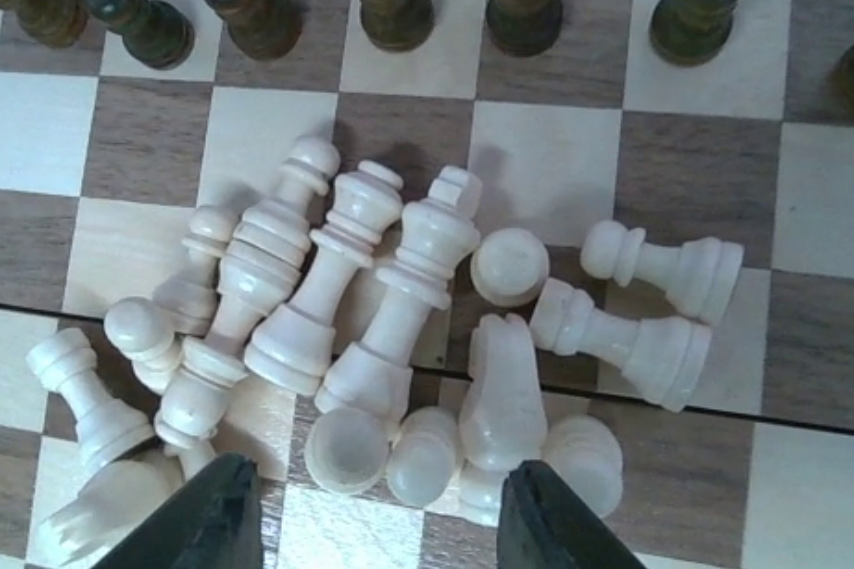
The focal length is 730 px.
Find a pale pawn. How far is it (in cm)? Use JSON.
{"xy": [697, 275], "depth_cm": 13.0}
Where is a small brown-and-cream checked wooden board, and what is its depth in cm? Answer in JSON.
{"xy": [67, 164], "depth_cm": 17.6}
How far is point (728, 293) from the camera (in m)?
0.13
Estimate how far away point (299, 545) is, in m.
0.16
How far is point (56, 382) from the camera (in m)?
0.16
